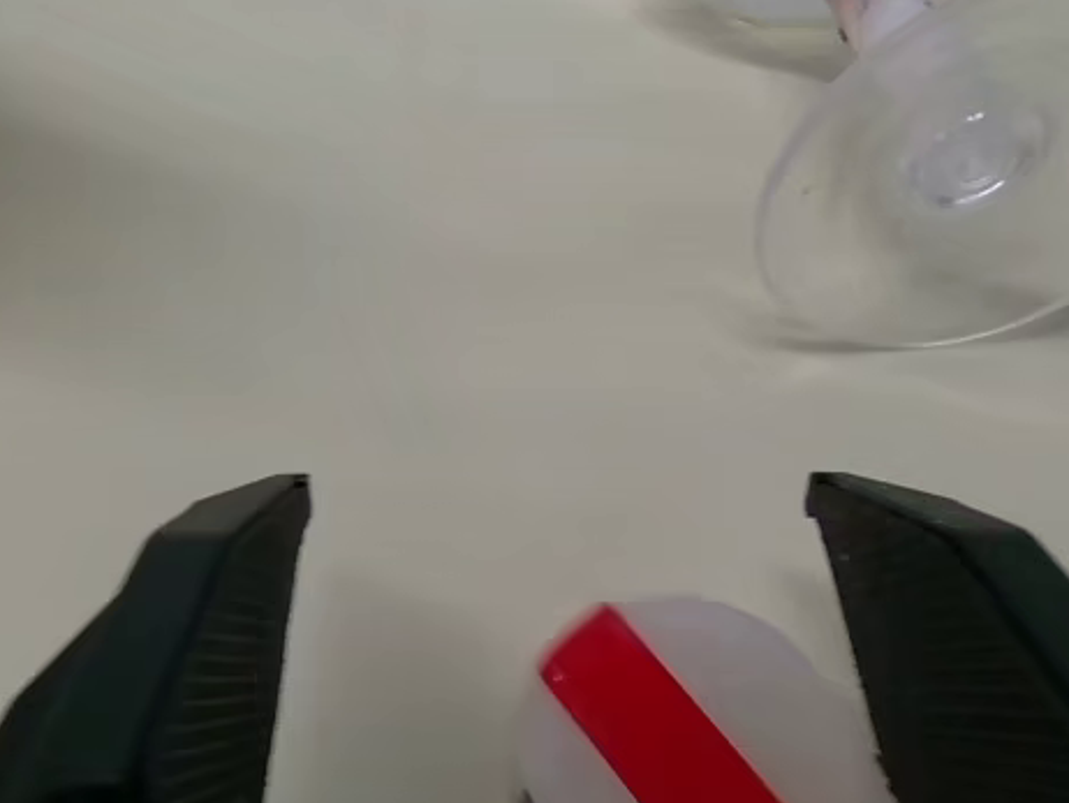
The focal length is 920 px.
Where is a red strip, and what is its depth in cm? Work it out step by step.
Pixel: (697, 787)
Edges: (631, 792), (713, 724)
Size in pixels = sqrt((713 - 631)^2 + (792 - 724)^2) = 107 px
True size: about 1.2 cm
Distance from the camera = focal length * true size / size in pixels = 920 * 1.2 / 107 = 10.3 cm
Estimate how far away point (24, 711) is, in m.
0.06
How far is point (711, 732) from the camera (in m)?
0.11
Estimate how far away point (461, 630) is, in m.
0.12
